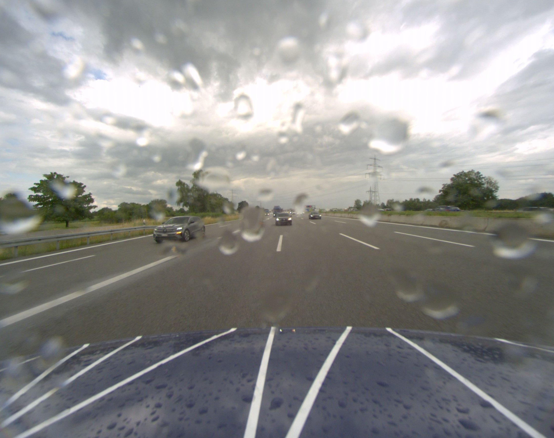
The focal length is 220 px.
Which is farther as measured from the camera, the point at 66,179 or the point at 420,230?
the point at 66,179

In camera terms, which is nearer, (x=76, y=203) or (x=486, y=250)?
(x=486, y=250)

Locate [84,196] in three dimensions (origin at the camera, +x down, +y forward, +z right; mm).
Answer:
(-3900, 38778, -33911)

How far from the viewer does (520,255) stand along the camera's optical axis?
7233mm

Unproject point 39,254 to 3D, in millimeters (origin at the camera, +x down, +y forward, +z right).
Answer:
(1742, 10893, -11723)

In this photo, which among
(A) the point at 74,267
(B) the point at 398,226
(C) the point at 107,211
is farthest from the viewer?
(C) the point at 107,211

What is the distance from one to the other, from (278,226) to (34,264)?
19084 mm

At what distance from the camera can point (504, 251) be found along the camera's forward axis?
6.95 metres

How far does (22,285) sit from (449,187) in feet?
304

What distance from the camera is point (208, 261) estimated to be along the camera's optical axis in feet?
26.1

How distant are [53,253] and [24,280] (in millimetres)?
7124

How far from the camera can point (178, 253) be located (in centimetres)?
972

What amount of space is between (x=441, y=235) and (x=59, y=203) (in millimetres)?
51132

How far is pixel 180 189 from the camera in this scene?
246ft

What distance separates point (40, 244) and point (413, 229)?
2172cm

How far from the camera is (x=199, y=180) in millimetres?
77826

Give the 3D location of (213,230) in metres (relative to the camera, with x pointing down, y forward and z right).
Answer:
(1.15, 21.47, -6.17)

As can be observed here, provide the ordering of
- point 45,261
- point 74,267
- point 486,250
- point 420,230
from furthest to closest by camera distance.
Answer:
point 420,230
point 45,261
point 486,250
point 74,267

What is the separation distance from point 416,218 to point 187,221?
1952 cm

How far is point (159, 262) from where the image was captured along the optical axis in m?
7.91

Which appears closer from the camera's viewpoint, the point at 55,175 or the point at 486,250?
the point at 486,250

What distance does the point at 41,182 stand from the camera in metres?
35.0

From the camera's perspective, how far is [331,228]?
19770 mm
